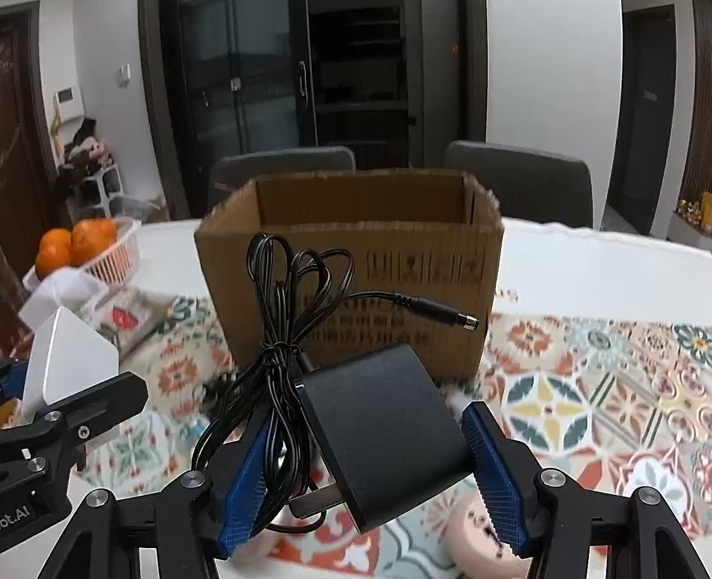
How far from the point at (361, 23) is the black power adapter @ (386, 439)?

Just about 3592 millimetres.

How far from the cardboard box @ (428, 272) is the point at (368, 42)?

Just about 3416 millimetres.

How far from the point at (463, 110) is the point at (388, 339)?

Just about 1439 millimetres.

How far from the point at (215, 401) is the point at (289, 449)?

Just about 210 millimetres.

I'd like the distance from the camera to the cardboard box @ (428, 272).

Close to 237 millimetres.

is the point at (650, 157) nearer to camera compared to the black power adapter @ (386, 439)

no

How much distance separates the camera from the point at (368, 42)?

Estimated at 2739 millimetres.

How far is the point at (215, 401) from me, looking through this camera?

The camera is 275 millimetres from the point at (215, 401).

